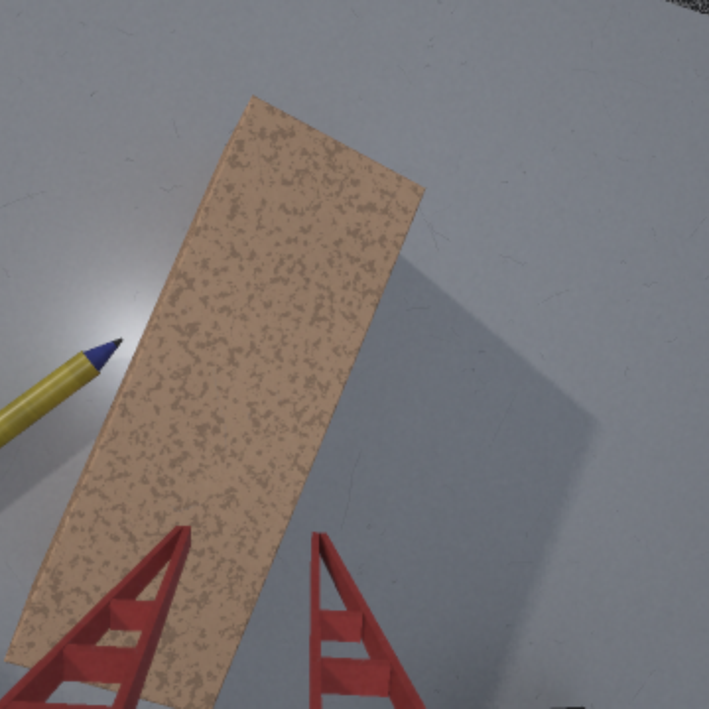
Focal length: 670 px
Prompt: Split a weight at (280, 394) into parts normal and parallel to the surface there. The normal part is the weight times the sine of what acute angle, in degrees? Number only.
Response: 90

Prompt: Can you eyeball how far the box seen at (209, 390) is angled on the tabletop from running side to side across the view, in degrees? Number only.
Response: 67

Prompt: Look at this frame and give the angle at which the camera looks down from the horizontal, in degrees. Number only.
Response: 71

